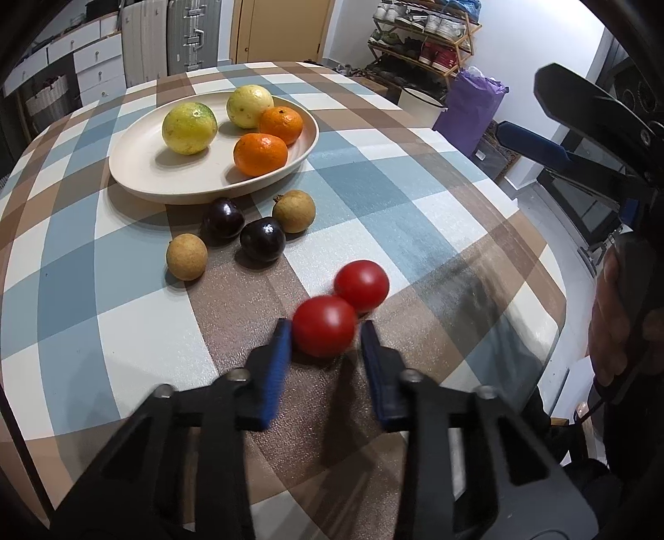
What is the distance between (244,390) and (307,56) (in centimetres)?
364.8

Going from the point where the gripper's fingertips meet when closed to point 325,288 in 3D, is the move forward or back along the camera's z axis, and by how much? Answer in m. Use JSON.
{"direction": "forward", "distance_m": 0.067}

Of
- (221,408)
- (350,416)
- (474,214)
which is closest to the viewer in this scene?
(221,408)

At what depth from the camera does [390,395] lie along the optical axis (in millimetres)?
73

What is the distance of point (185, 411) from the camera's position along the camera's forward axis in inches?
2.46

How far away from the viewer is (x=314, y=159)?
0.967 ft

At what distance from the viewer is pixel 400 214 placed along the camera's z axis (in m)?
0.269

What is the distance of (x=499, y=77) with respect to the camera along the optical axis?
1.173 metres

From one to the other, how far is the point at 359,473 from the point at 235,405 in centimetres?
11.7

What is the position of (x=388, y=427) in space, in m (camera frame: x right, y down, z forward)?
(0.020, 0.052, 0.065)

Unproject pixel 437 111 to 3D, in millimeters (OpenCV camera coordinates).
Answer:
(725, -963, 1336)

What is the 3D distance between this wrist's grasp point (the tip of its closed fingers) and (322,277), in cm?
7.5

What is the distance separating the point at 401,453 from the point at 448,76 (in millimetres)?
2131

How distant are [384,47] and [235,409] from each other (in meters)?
2.410

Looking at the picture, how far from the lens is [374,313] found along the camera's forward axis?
19.3 centimetres

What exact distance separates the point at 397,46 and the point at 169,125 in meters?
2.175

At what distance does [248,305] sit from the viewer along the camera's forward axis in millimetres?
176

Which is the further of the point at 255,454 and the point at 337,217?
the point at 337,217

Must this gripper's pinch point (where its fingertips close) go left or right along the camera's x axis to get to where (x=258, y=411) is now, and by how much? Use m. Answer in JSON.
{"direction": "left", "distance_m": 0.020}

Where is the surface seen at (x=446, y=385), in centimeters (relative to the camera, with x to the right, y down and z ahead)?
(9.5, 9.8, 16.7)

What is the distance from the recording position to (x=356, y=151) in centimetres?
32.6

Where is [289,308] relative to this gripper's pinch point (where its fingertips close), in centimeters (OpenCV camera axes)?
(-2.6, 0.0, 5.1)

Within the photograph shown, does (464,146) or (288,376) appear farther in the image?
(464,146)

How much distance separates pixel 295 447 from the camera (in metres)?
0.126

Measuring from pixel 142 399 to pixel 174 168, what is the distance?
0.768ft

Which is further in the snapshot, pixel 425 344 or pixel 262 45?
pixel 262 45

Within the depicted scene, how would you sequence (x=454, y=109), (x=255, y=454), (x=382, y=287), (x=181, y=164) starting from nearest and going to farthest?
(x=255, y=454), (x=382, y=287), (x=181, y=164), (x=454, y=109)
